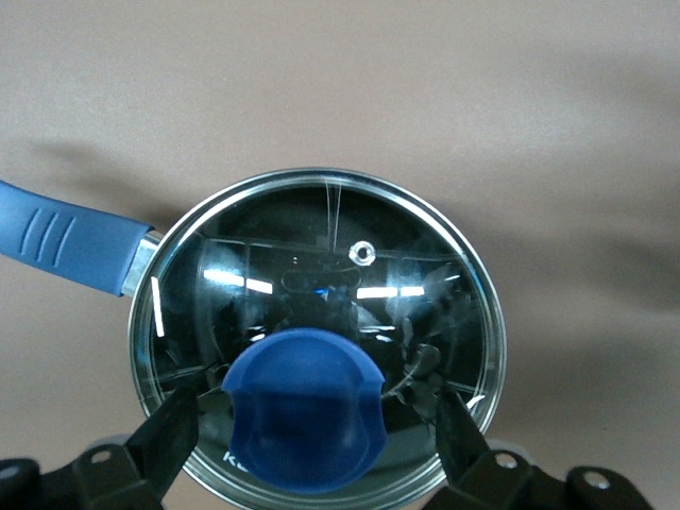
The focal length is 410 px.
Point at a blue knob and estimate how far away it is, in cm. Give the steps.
Pixel: (303, 410)
Edge pixels: (233, 416), (381, 405)
Apparent span = sqrt((381 - 233)**2 + (416 - 405)**2) = 148 px
True span ~ 5.3 cm
Distance = focal length * true span / apparent span = 410 * 5.3 / 148 = 14.7 cm
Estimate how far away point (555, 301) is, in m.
0.271
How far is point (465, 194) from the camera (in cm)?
26.0
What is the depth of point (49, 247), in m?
0.178
